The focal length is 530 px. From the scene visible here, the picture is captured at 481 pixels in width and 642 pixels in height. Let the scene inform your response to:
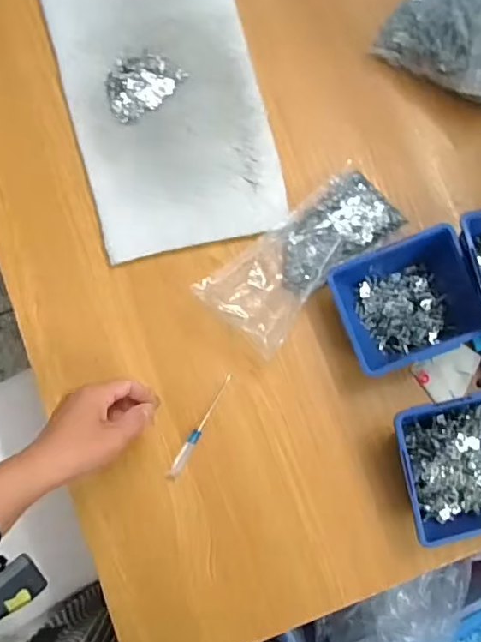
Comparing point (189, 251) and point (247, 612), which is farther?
point (189, 251)

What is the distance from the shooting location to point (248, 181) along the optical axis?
0.617 metres

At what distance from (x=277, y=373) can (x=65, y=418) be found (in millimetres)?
223

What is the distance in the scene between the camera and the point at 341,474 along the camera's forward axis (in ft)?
1.804

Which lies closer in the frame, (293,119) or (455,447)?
(455,447)

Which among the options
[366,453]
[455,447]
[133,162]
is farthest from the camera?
[133,162]

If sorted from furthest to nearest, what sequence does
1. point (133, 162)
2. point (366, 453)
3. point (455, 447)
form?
point (133, 162) > point (366, 453) > point (455, 447)

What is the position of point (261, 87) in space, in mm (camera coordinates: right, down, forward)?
(28, -262, 642)

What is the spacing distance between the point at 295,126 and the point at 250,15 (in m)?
0.136

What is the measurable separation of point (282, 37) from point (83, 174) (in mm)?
275

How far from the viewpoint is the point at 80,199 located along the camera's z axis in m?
0.619

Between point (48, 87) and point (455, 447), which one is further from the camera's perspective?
point (48, 87)

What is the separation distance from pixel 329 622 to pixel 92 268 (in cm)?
70.9

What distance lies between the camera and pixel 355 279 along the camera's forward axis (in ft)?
1.854

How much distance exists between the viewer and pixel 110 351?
0.583 m

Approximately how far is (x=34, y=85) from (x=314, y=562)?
595 millimetres

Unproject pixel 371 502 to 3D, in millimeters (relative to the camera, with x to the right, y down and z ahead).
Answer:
(139, 194, 539)

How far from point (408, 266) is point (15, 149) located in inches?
17.48

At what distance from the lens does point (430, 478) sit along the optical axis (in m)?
0.498

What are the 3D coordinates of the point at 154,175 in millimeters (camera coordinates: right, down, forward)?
(-90, -155, 621)

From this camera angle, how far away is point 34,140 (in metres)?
0.635

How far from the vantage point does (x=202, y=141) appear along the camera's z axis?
2.062ft

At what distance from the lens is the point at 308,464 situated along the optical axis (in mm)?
554
